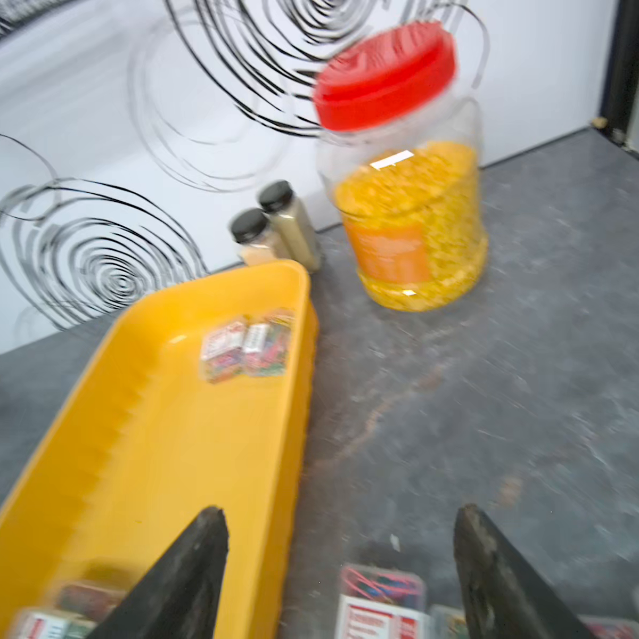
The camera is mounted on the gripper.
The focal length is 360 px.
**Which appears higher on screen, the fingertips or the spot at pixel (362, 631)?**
In the frame, the fingertips appear higher than the spot at pixel (362, 631).

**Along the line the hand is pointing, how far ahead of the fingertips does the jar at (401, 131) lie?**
The jar at (401, 131) is 22 cm ahead.

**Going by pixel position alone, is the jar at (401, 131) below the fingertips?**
No.

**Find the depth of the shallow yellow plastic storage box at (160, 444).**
The shallow yellow plastic storage box sits about 37 cm away.

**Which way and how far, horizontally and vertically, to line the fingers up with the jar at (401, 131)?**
4 cm to the right and 9 cm up in the gripper's own frame.

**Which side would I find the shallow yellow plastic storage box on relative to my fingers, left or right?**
Going by the photo, left.

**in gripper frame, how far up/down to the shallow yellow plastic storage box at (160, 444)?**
The up/down move of the end effector in its own frame that lines it up with the shallow yellow plastic storage box at (160, 444) is 18 cm down.

